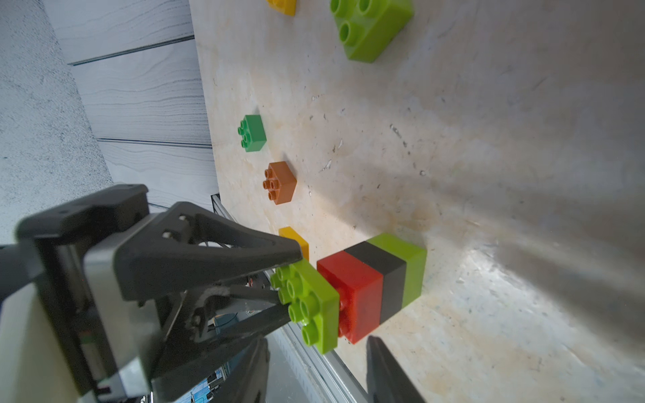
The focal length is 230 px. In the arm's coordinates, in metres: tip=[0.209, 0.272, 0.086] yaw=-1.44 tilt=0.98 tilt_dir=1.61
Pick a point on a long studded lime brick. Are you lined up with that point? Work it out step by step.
Long studded lime brick: at (305, 290)
Going straight down, the gripper lands at: (363, 316)
Offset right in the image ≈ -0.021 m
Offset up in the image ≈ 0.008 m
Image right, in the arm's axes = (cos(yaw), sin(yaw)) = (cos(-1.44), sin(-1.44)) = (0.130, -0.991)
Image up, in the arm's axes = (-sin(yaw), cos(yaw)) = (0.991, 0.130)
Move = offset right * image right + offset up * image up = -0.021 * (0.130, -0.991) + 0.008 * (0.991, 0.130) = (0.005, 0.022) m
Target = tip + move = (0.209, 0.272) + (0.005, 0.022) = (0.214, 0.294) m
Length of the move = sqrt(0.005^2 + 0.022^2) = 0.023 m
Lined up (within 0.02 m)? 0.023 >= 0.02, so no
